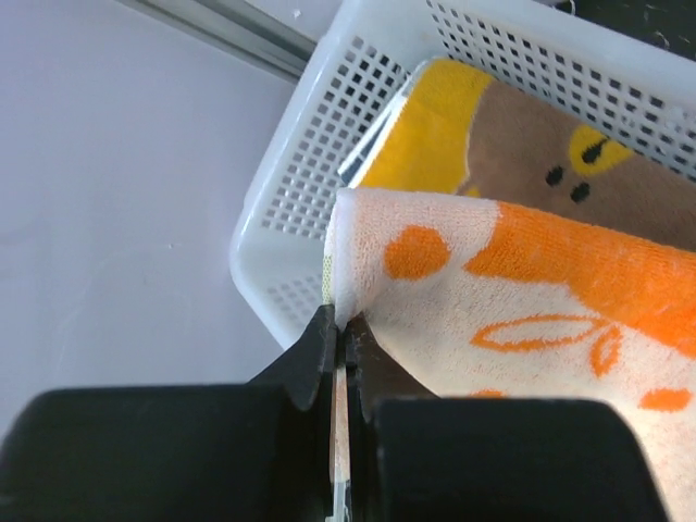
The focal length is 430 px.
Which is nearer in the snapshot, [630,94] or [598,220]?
[630,94]

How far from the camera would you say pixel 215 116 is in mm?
336

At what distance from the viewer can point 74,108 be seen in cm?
25.6

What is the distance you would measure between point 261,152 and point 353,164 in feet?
0.316

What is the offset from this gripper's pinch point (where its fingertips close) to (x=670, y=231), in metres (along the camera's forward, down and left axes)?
(0.060, -0.036, -0.162)

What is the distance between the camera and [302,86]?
30.8 cm

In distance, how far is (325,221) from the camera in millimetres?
381

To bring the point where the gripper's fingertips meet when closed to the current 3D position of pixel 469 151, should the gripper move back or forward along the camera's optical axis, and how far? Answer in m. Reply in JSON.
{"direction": "forward", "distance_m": 0.122}

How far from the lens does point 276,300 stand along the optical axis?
34.0cm

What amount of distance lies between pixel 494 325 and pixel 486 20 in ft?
0.591

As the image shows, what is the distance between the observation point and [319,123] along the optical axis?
1.061 feet

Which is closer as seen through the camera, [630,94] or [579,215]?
[630,94]

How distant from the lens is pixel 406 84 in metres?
0.292

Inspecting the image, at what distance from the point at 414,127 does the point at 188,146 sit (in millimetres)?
169

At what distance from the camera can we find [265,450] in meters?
0.034

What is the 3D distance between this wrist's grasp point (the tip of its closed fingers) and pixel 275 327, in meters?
0.187

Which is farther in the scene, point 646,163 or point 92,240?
point 92,240

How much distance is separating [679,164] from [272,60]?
308 millimetres

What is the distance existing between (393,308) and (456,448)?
0.333 feet

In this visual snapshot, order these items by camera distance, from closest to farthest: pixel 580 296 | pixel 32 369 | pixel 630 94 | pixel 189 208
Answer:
pixel 580 296 → pixel 630 94 → pixel 32 369 → pixel 189 208

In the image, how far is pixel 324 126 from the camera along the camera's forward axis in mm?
323

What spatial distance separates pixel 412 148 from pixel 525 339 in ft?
0.588

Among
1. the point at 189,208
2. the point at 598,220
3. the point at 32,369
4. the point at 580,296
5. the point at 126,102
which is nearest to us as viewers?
the point at 580,296

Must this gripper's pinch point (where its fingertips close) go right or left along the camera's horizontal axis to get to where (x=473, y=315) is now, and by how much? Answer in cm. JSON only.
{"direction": "right", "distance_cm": 4.3}

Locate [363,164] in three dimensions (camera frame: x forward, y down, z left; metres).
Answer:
(0.313, -0.074, -0.010)

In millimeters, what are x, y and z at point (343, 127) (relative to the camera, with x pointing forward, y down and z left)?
(330, -107, 5)

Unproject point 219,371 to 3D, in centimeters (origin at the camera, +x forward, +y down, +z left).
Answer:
(35.7, 9.0, 11.0)
